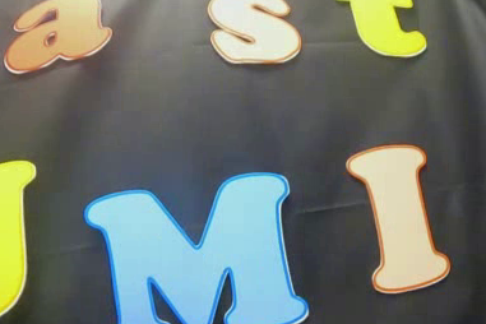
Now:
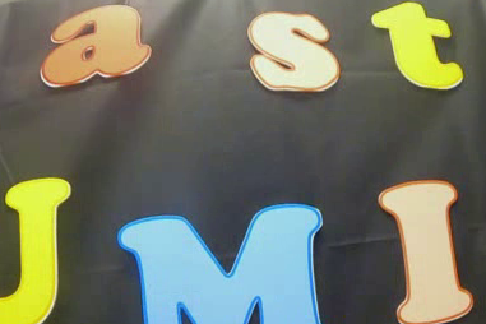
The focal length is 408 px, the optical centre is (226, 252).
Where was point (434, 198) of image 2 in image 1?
[403, 162]
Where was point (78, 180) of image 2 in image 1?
[44, 161]
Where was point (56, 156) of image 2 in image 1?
[22, 140]
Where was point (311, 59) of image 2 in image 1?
[272, 32]
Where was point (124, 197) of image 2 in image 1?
[90, 175]
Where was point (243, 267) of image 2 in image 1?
[211, 238]
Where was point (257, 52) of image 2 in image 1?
[217, 28]
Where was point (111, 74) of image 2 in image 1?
[73, 57]
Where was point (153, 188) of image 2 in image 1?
[119, 164]
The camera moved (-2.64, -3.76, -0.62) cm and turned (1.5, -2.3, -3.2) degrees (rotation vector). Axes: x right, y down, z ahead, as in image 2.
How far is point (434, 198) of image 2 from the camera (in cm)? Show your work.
Match in image 1: (403, 162)
Lens distortion: too large to triangulate
Depth ≈ 74.5 cm
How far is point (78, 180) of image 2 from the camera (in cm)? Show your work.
Match in image 1: (44, 161)
Lens distortion: too large to triangulate
Depth ≈ 71.9 cm
